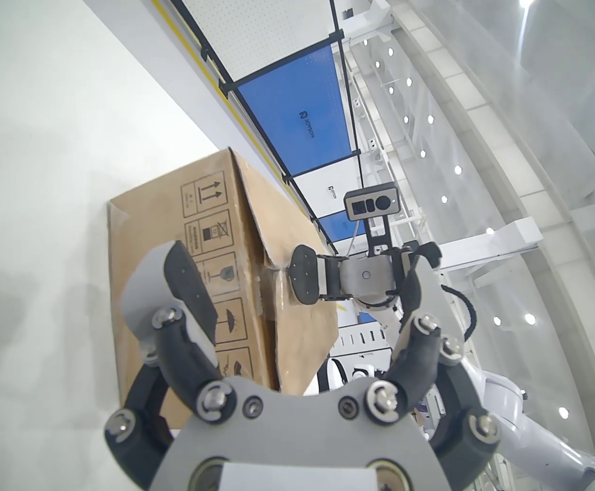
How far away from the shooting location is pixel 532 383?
4783 millimetres

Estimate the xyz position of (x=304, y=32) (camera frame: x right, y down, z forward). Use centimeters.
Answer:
(5.3, -173.3, 177.9)

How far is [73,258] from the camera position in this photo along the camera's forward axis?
203mm

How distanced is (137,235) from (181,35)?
222.3 centimetres

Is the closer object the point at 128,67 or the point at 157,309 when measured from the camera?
the point at 157,309

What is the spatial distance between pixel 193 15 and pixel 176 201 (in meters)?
2.28

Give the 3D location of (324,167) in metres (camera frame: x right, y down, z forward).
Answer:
(0.376, -1.098, 3.183)

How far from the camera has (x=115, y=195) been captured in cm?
25.7

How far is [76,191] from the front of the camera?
0.22 m

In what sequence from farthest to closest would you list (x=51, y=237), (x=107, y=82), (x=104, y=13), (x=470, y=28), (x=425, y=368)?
(x=470, y=28) → (x=104, y=13) → (x=107, y=82) → (x=51, y=237) → (x=425, y=368)

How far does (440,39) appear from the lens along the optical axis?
5619 millimetres

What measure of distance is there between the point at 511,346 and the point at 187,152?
8133 mm

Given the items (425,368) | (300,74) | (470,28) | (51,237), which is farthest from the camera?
(470,28)

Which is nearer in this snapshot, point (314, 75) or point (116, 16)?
point (116, 16)

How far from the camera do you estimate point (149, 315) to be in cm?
7.4

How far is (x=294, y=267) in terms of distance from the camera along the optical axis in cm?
20.9

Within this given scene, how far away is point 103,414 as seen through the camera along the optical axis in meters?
0.19

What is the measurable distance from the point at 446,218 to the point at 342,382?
585.1cm

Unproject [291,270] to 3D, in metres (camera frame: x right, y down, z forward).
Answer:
(-0.005, 0.022, 0.205)

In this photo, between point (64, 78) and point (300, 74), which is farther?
point (300, 74)

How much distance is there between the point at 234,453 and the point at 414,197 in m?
7.33

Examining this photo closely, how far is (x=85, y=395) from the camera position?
7.13 inches

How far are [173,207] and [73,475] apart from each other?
231mm
